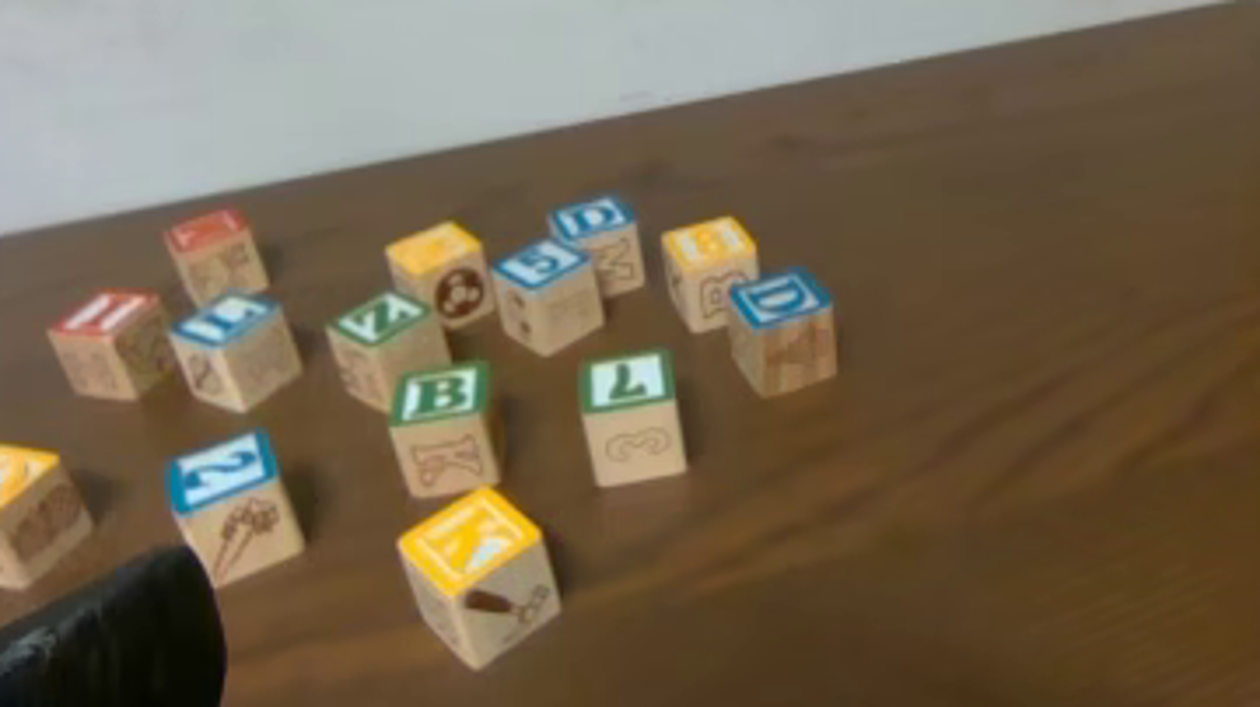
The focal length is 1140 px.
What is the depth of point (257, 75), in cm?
56.4
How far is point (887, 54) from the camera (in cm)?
66.3
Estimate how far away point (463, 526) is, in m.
0.312
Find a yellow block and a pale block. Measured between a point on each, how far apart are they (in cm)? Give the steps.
Yellow block: pixel (481, 530), depth: about 31.0 cm
Pale block: pixel (5, 519), depth: about 33.7 cm
Offset in the image plane: about 15.1 cm
Depth offset = 33.7 - 31.0 = 2.7 cm
Straight-line distance = sqrt(offset in the image plane^2 + depth offset^2) = sqrt(15.1^2 + 2.7^2) = 15.3 cm
